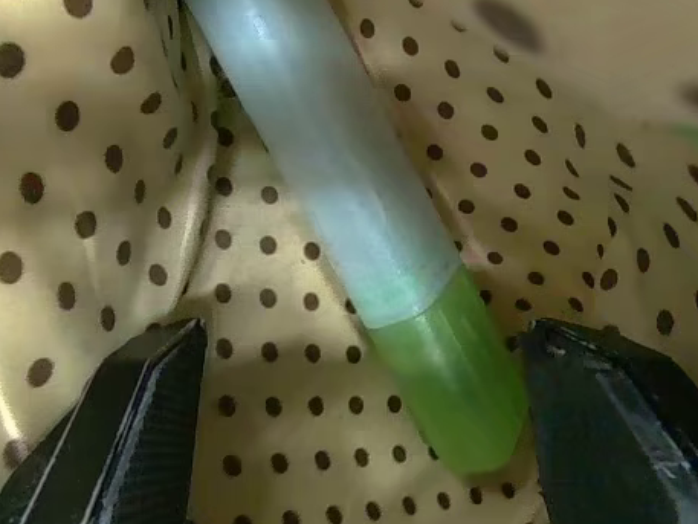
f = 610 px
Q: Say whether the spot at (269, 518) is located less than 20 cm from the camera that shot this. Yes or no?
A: Yes.
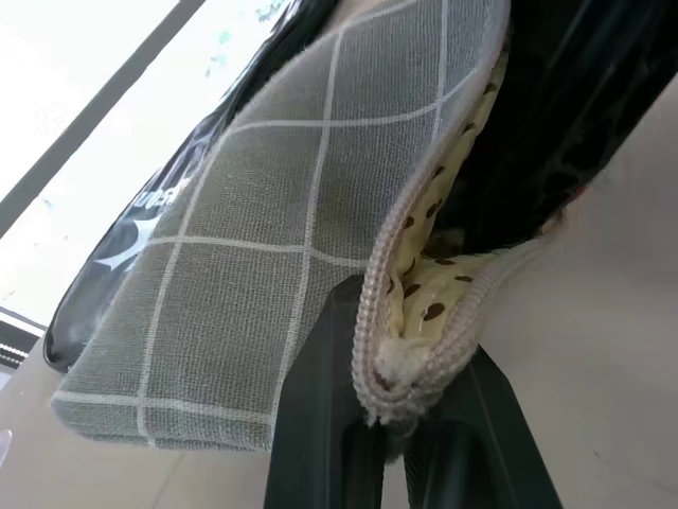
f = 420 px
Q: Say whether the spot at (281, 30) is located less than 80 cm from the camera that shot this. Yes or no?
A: Yes.
